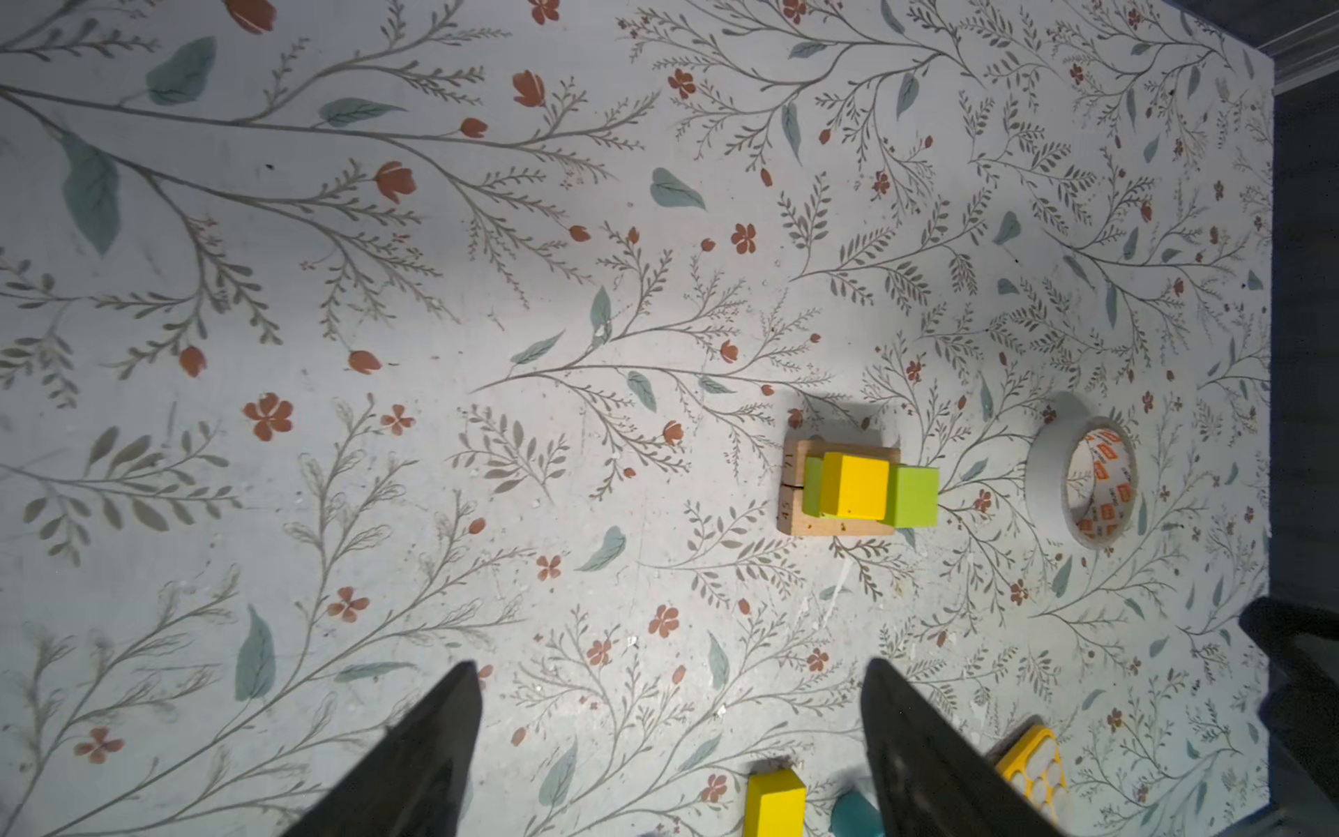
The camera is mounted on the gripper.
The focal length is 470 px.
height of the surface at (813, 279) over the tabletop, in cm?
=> 0.0
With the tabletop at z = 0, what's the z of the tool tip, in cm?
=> 14.7
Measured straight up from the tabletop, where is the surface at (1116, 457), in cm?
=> 1.6
